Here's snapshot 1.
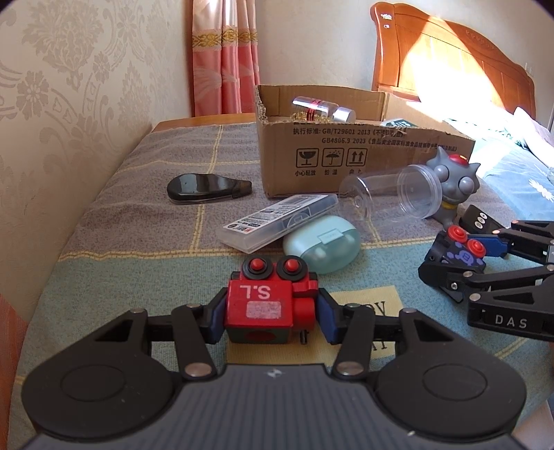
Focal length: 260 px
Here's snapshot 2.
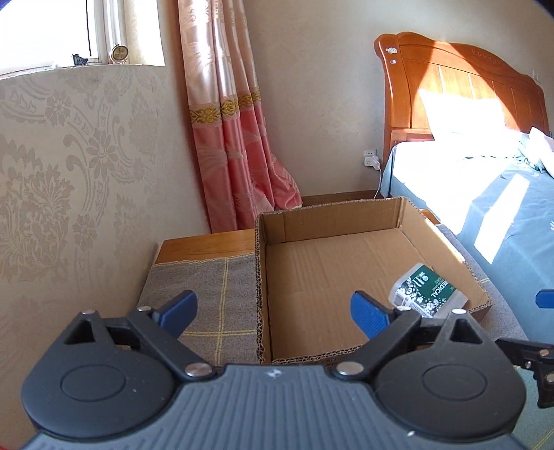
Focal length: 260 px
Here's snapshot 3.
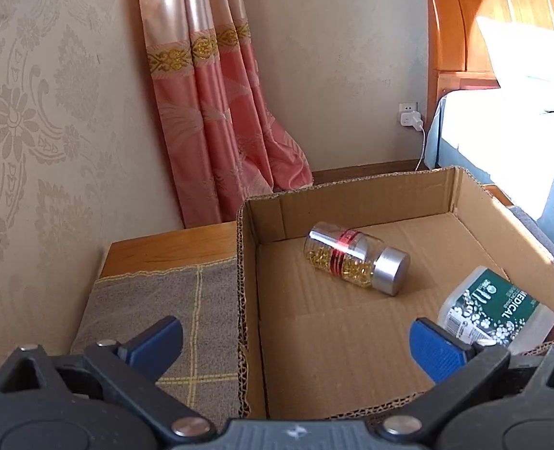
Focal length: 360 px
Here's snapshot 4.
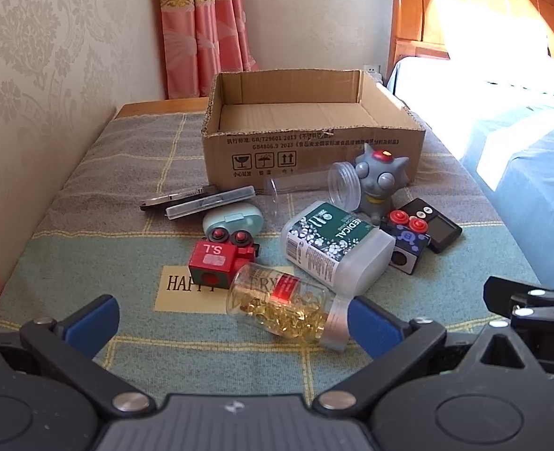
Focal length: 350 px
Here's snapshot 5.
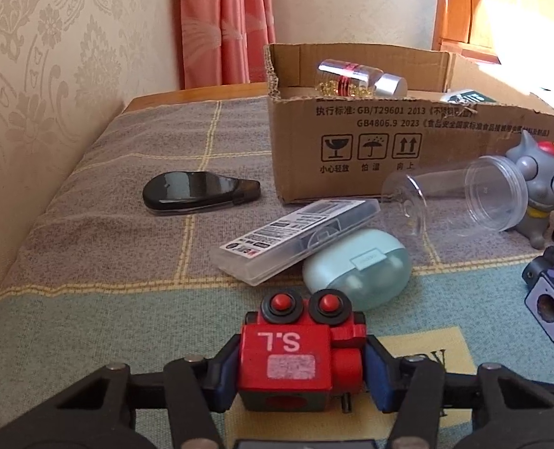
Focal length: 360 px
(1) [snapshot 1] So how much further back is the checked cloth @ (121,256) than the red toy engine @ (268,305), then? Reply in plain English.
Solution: 6.3 cm more distance.
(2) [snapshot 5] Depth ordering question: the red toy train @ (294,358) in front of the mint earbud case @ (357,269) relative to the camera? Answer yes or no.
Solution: yes
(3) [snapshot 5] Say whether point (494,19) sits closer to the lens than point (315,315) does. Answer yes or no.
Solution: no
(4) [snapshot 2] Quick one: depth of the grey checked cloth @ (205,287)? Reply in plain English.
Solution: About 37.2 cm from the camera.
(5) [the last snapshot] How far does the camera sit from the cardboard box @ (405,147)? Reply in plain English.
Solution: Looks like 22.8 cm.
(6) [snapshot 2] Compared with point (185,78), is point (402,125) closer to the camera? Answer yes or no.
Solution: no
